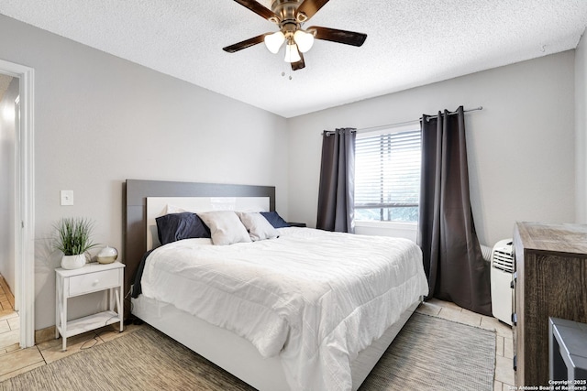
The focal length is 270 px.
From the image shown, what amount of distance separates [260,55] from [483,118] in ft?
8.09

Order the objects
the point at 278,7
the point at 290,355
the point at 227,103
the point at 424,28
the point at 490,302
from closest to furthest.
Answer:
the point at 290,355, the point at 278,7, the point at 424,28, the point at 490,302, the point at 227,103

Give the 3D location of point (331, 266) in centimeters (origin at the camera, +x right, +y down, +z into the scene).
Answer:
(24, 46, 171)

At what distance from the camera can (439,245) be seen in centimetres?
308

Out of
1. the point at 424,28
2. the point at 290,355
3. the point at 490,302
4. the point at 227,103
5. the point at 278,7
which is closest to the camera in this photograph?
the point at 290,355

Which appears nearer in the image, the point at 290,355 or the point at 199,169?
the point at 290,355

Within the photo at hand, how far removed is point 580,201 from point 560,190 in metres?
0.25

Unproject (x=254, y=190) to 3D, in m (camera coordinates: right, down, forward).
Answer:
(-0.57, -0.07, 3.95)

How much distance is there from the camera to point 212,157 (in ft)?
11.3

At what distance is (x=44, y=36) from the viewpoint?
86.7 inches

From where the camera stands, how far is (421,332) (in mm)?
2359

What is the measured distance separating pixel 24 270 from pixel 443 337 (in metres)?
3.45

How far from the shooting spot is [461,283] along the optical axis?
115 inches

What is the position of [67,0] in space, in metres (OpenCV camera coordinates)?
(-1.57, -1.36, 1.87)

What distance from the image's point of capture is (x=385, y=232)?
3631mm

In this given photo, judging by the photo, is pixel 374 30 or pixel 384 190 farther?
pixel 384 190

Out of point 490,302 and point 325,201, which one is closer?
point 490,302

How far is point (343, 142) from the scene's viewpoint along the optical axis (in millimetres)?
3867

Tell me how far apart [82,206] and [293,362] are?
89.1 inches

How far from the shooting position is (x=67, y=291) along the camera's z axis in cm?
205

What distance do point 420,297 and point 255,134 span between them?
119 inches

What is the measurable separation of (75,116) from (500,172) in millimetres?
4131

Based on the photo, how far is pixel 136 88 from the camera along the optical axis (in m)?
2.73
